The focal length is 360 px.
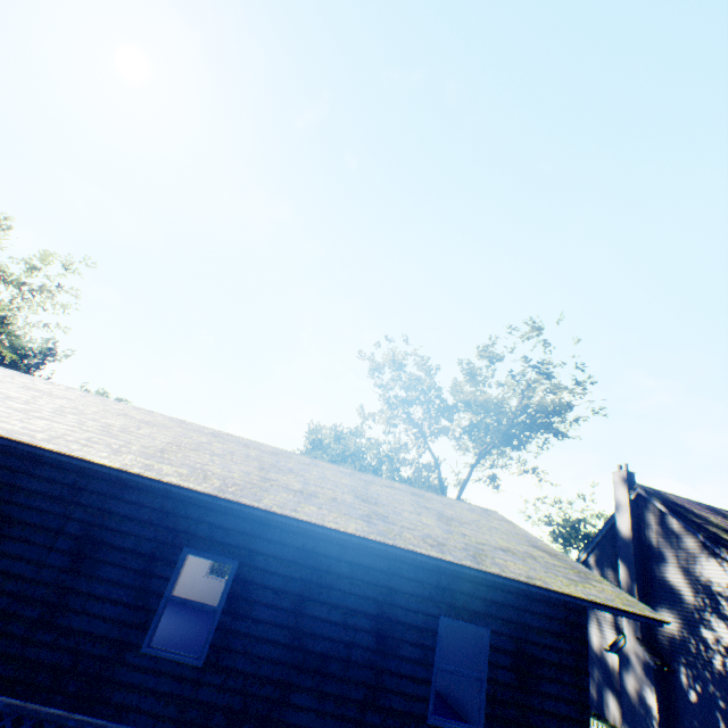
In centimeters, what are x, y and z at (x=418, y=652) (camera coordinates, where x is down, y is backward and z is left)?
(532, -671, -100)

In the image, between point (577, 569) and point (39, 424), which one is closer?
point (39, 424)

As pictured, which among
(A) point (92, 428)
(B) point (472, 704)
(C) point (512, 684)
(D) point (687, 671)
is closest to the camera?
(C) point (512, 684)

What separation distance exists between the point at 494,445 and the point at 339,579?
80.9 ft

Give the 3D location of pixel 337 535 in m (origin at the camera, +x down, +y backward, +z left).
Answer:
(2.90, -6.17, 0.45)

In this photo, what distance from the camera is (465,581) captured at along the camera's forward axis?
736 cm

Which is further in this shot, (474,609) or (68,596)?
(474,609)

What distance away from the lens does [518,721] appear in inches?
258

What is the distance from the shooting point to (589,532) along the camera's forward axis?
4969 centimetres

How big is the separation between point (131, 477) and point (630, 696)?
24.1m

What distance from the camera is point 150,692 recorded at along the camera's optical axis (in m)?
5.82

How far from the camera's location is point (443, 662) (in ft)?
39.8

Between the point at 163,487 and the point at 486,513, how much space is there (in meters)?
9.96

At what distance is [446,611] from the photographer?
279 inches

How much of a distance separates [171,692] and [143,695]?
40 centimetres

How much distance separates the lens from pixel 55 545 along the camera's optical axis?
639cm

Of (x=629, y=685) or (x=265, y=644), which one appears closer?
(x=265, y=644)

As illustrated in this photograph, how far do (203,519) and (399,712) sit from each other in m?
4.85

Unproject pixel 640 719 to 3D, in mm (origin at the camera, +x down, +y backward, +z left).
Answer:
(16006, -16391, -12472)

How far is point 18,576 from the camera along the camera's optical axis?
6121 mm

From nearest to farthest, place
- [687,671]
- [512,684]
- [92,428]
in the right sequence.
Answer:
[512,684] → [92,428] → [687,671]

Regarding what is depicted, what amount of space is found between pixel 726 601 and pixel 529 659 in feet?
49.2

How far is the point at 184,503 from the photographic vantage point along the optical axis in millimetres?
7027
